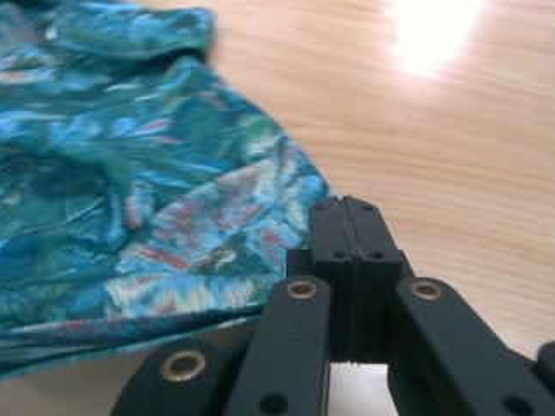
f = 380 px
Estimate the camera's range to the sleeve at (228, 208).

0.179 meters

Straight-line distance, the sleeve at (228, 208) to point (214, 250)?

0.022 meters

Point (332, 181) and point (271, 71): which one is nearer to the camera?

point (332, 181)

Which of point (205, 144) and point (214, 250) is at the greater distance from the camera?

point (205, 144)

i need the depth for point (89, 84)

0.236 meters

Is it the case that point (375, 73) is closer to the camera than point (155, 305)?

no

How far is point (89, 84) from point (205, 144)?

0.092 meters

